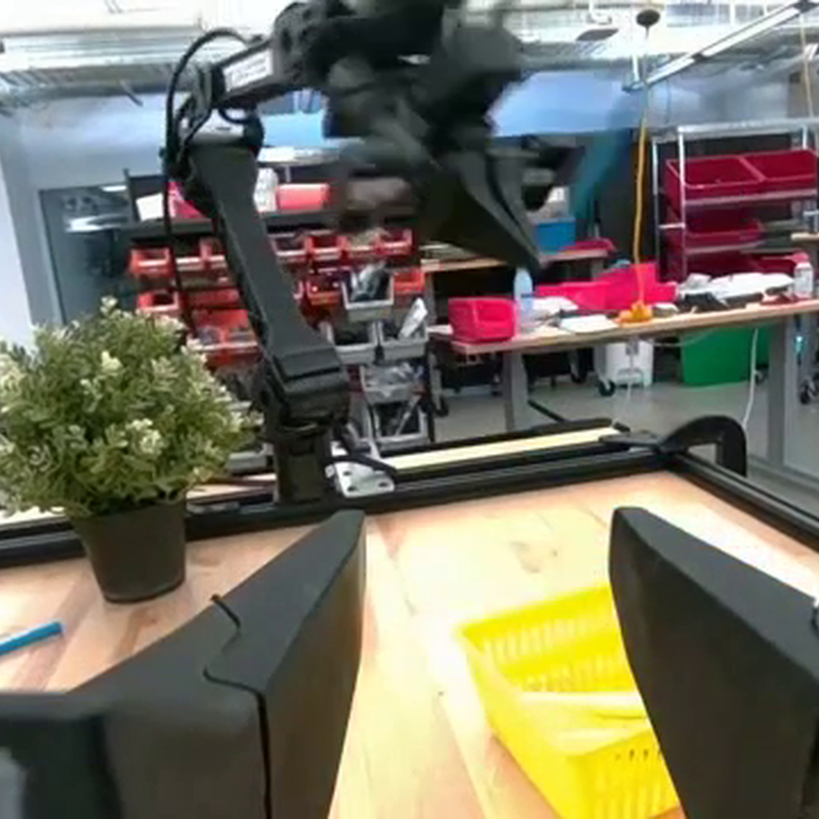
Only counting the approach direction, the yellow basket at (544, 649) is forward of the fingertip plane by 22.0 cm.
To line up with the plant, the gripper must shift left.
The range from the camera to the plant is 50.3 cm.
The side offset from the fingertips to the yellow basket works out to 5.7 cm right.
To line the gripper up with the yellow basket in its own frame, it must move 19.6 cm down.
